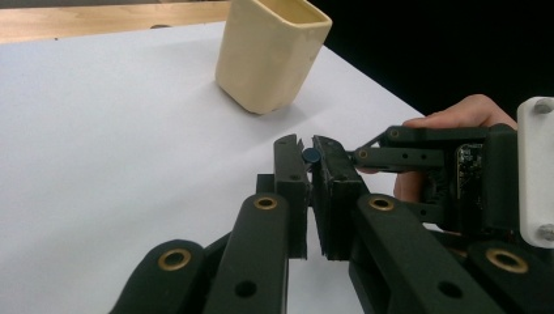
pixel <52, 45> observed depth: 28 centimetres.
line length the cup seen at <271, 52> to pixel <52, 45>: 22 centimetres.
pixel <225, 92> vs the cup seen at <271, 52> farther: Pixel <225, 92>.
depth to pixel <67, 109>: 24 centimetres.
foreground pick, pixel <467, 185> vs pixel <390, 178>: Pixel <467, 185>.
depth to pixel <473, 198>: 14 centimetres.
depth to pixel <544, 174>: 11 centimetres.
